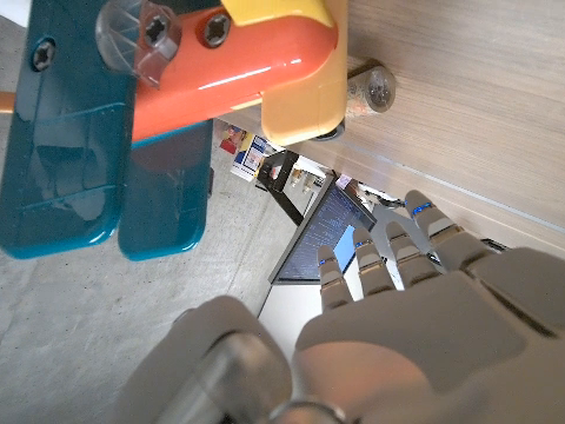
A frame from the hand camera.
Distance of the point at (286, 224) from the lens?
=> 92 inches
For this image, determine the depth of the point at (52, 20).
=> 8 inches
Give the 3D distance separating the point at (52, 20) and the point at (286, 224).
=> 84 inches
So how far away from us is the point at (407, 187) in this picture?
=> 21 inches
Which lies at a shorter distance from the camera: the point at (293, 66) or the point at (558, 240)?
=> The point at (293, 66)
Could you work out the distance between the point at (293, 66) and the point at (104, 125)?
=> 5 inches
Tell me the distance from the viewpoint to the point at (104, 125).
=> 7 inches
